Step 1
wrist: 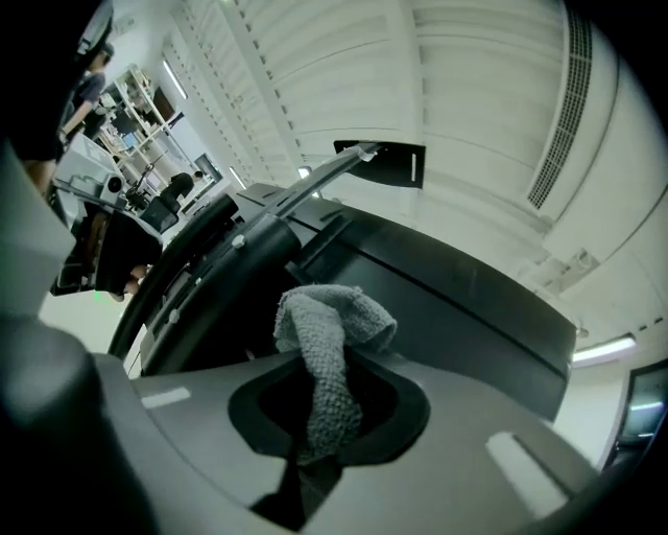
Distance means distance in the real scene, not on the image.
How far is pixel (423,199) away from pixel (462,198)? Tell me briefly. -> About 39.3 centimetres apart.
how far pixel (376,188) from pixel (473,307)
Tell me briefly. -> roughly 186.6 centimetres
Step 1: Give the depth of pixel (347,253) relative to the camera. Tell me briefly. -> I'd estimate 27.2 centimetres.
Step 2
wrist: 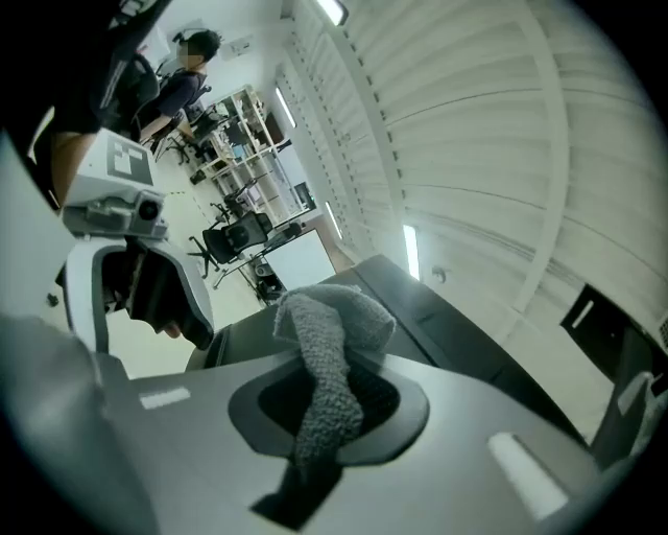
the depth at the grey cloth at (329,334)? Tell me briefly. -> That's 9.0 centimetres.
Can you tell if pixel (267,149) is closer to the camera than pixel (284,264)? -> no
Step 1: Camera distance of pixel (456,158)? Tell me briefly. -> Approximately 89.3 centimetres.
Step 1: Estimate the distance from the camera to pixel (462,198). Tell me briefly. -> 109.5 centimetres.
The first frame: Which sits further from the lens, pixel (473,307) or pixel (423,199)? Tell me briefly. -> It's pixel (423,199).
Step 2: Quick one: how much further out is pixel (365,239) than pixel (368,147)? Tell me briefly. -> Close to 192.5 centimetres.
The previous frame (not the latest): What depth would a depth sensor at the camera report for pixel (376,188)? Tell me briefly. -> I'd say 172.4 centimetres.
